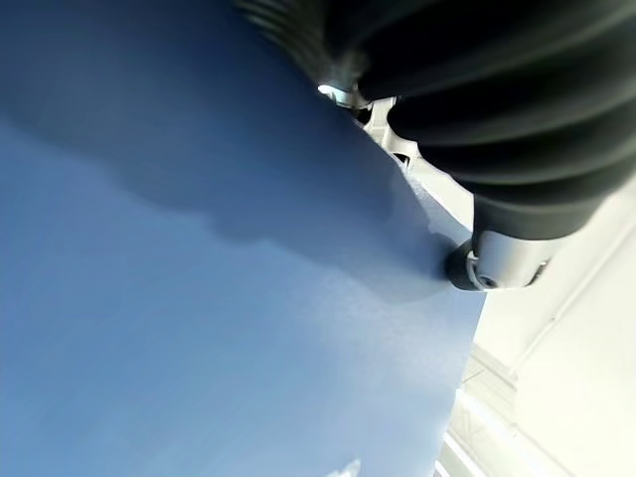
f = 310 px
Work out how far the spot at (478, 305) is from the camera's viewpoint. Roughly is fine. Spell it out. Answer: Fourteen centimetres
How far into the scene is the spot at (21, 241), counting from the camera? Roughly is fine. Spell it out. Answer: Five centimetres
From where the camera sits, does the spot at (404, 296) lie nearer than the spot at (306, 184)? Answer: No
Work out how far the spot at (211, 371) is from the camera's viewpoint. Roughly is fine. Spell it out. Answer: Eight centimetres
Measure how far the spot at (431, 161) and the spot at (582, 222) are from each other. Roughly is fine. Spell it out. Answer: Four centimetres
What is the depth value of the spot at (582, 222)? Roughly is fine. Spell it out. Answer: Seven centimetres
